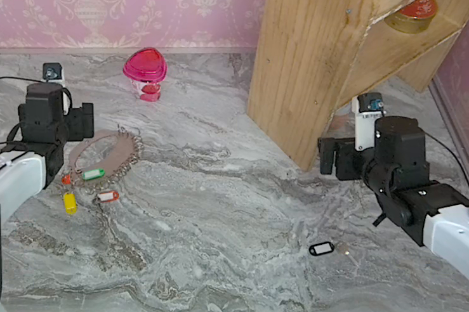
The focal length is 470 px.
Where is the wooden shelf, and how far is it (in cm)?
(329, 36), 75.4 cm
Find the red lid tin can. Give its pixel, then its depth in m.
(415, 18), 0.949 m
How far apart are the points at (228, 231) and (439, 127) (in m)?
0.566
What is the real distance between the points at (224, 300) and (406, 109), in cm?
63.4
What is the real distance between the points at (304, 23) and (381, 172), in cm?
26.5
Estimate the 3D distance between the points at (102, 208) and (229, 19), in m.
0.563
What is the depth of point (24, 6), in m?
1.174
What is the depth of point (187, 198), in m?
0.970
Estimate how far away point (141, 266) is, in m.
0.874
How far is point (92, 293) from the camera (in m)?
0.845
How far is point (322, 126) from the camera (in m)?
0.877
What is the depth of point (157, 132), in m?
1.071
